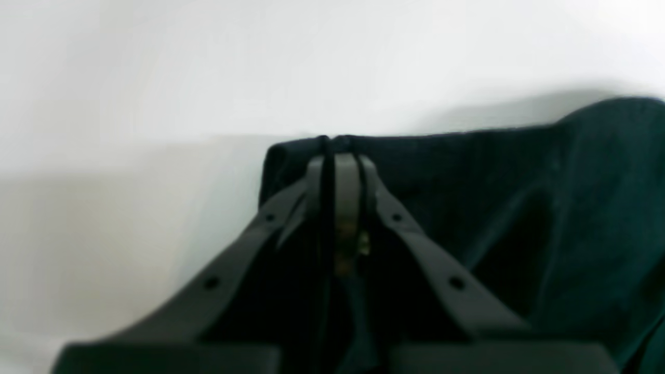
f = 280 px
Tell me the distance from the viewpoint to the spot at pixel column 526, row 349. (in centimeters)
4.1 cm
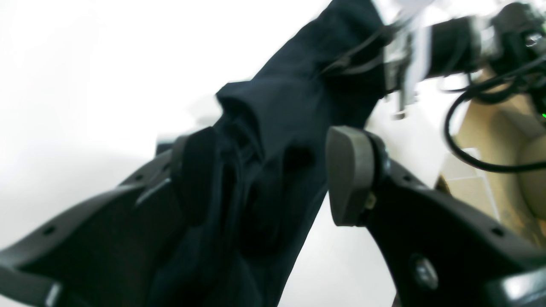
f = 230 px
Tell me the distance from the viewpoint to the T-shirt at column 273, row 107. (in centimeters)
25.8 cm
